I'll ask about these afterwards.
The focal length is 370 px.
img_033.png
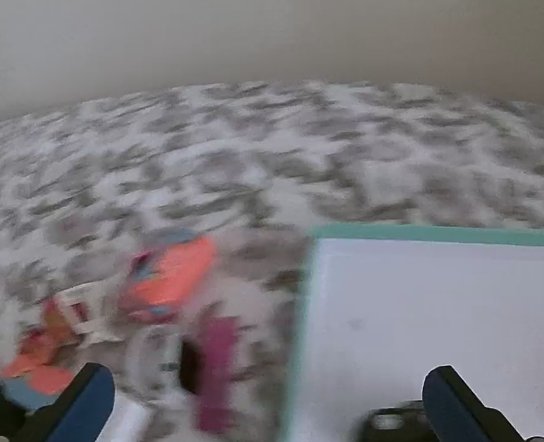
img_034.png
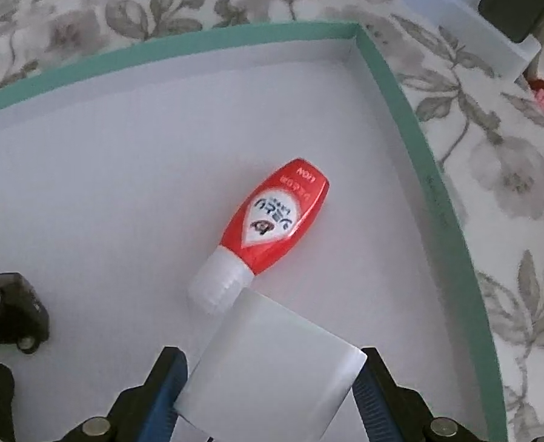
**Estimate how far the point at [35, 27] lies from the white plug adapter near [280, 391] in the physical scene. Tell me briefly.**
My estimate is 12.2 in.

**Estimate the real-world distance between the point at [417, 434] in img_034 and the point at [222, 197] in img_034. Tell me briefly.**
I'd say 5.4 in.

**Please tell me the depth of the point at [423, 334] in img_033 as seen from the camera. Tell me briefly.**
The camera is 9.1 in from the point at [423, 334] in img_033.

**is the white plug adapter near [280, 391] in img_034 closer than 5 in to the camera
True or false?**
true

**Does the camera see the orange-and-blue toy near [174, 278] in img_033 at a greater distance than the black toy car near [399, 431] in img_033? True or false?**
true

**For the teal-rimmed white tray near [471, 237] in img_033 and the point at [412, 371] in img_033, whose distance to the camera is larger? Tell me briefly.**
The teal-rimmed white tray near [471, 237] in img_033 sits farther back.

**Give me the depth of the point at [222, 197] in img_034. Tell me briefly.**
That's 7.0 in.

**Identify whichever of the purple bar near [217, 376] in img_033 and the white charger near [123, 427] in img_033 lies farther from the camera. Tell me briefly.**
The purple bar is the farther one.

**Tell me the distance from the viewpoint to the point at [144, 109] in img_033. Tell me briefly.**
The depth is 20.6 in.

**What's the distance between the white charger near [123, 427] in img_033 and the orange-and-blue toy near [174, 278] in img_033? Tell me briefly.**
approx 4.3 in

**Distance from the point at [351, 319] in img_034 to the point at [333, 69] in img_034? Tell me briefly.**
Approximately 5.8 in.

